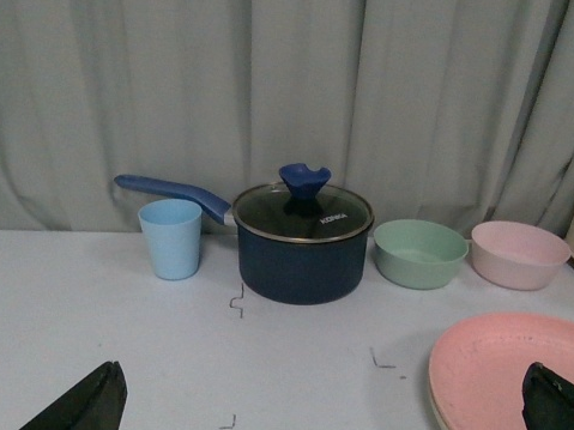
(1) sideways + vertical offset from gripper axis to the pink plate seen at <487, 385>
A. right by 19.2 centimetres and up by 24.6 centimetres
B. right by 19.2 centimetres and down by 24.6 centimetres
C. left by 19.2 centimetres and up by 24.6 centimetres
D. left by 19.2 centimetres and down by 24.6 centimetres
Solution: B.
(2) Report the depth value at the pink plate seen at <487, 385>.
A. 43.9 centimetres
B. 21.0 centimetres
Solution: A.
